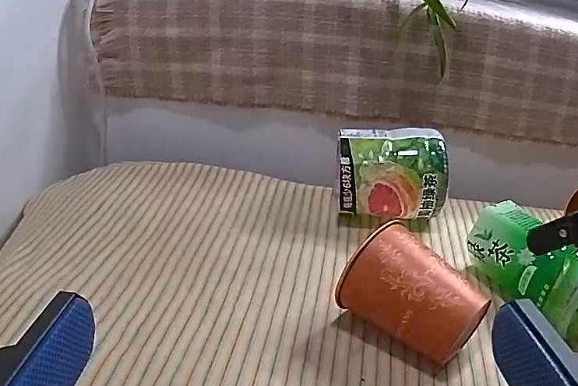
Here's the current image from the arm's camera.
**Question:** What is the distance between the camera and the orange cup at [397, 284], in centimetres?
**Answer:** 28 centimetres

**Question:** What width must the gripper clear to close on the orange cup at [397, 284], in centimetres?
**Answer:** 6 centimetres

